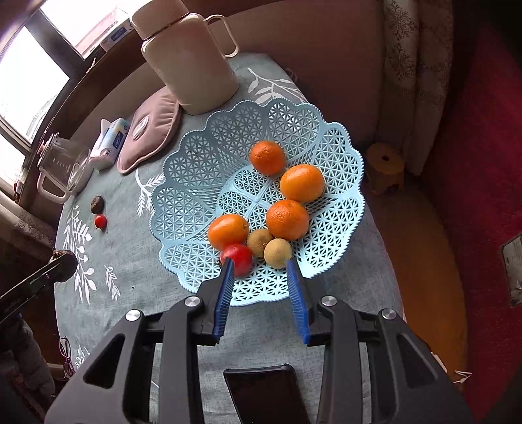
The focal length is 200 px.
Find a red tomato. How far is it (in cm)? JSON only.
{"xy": [240, 253], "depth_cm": 17.2}
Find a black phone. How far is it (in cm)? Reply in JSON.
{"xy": [258, 385], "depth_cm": 13.9}
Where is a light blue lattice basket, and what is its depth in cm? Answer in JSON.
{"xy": [211, 178], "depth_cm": 24.7}
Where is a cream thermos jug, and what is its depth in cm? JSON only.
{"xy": [192, 62], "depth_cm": 24.0}
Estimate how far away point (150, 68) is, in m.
0.392
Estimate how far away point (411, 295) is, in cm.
63.1
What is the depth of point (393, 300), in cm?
14.6
